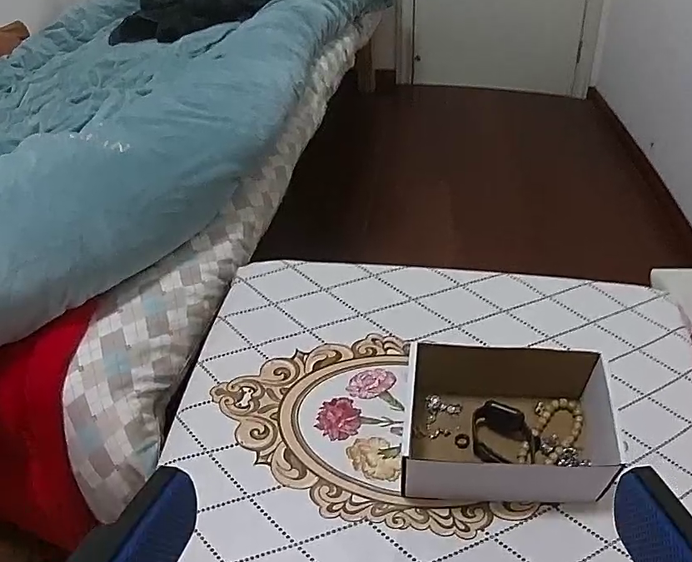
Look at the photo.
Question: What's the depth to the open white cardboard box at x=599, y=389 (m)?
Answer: Approximately 0.416 metres.

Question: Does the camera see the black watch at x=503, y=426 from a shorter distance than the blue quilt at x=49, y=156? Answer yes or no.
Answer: Yes.

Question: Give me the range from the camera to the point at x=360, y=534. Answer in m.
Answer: Approximately 0.390 metres.

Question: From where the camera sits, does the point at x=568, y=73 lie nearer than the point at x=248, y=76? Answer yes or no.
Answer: No.

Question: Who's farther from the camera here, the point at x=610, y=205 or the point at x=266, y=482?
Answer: The point at x=610, y=205.

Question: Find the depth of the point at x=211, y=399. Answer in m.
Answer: Approximately 0.506 metres.

